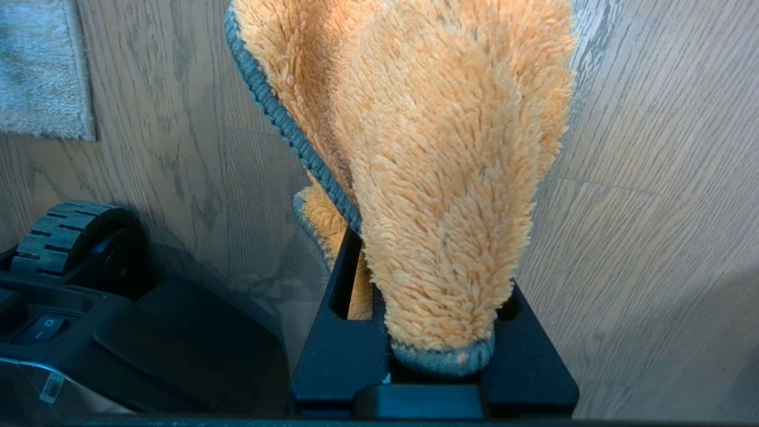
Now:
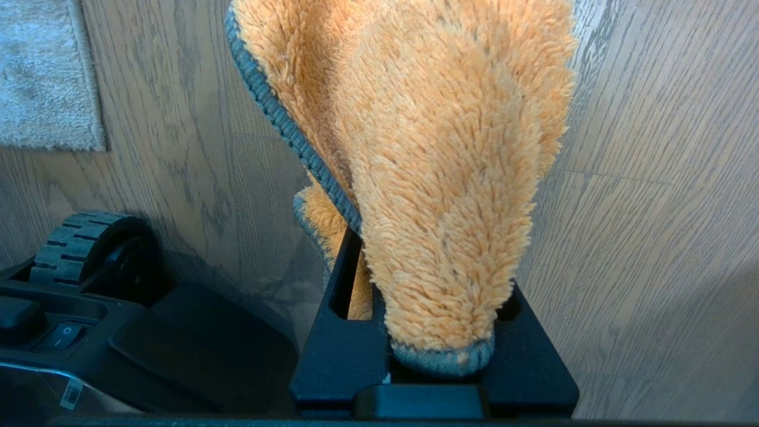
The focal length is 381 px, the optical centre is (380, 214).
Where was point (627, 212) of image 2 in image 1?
[616, 220]
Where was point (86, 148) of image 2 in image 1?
[75, 137]
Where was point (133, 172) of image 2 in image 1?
[122, 163]
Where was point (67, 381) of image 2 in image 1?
[48, 374]
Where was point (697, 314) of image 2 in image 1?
[679, 322]
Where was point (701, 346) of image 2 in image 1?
[682, 353]
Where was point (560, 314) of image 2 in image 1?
[547, 318]
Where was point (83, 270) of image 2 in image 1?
[68, 261]
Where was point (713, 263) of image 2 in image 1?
[696, 272]
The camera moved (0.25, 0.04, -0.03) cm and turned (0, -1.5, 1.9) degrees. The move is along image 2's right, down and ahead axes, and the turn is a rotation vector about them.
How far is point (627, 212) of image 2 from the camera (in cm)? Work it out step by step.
Match in image 1: (616, 220)
Lens distortion: small
With the camera's turn undone = (616, 220) rotated by (0, 1.5, -1.9) degrees = (630, 212)
Disparity in x = 630 - 627 = 3 px, too small to triangulate
Depth ~ 40.7 cm
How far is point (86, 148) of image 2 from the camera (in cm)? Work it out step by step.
Match in image 1: (75, 137)
Lens distortion: small
With the camera's turn undone = (75, 137) rotated by (0, 1.5, -1.9) degrees = (89, 148)
Disparity in x = 89 - 86 = 3 px, too small to triangulate
Depth ~ 42.9 cm
